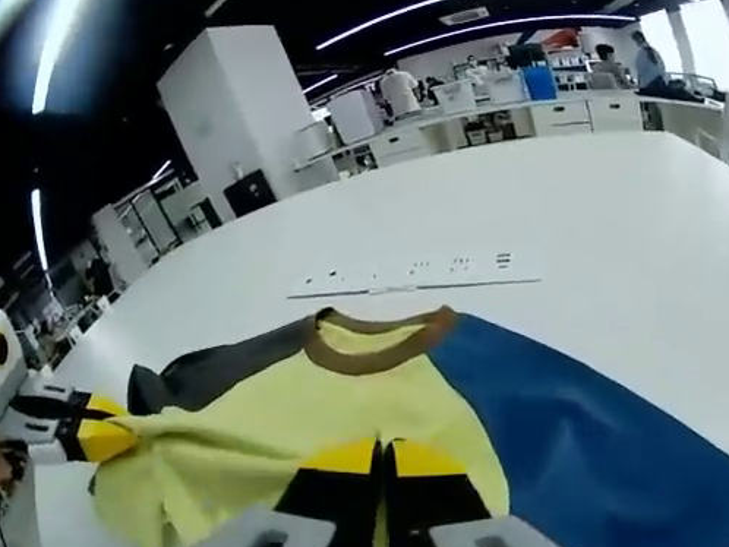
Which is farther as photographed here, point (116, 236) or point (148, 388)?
point (116, 236)

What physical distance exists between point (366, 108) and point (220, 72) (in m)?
1.43

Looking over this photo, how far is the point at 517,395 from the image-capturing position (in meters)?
0.15

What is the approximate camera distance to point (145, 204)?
17.012 feet

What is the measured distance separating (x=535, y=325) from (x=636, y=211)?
0.734 feet

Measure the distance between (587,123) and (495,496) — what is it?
6.932 feet

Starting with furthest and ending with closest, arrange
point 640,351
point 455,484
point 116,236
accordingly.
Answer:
point 116,236 → point 640,351 → point 455,484

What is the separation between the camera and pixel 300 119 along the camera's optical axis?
286.1 centimetres

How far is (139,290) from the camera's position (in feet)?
3.50

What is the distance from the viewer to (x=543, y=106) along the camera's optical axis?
1.47 metres

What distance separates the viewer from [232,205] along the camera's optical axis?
8.480ft

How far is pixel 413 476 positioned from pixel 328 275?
318mm

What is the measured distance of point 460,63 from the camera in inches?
190.96

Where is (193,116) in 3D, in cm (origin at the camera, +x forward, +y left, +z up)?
(244.0, 169.5, 159.4)

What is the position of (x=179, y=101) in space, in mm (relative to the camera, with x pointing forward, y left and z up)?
(2388, 1902, 1802)

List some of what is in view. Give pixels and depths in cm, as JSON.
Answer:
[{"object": "strip", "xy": [420, 274], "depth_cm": 30.1}, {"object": "blue sleeve", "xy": [595, 435], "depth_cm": 10.4}]

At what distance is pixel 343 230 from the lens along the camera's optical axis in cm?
51.2

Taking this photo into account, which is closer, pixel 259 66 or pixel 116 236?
pixel 259 66
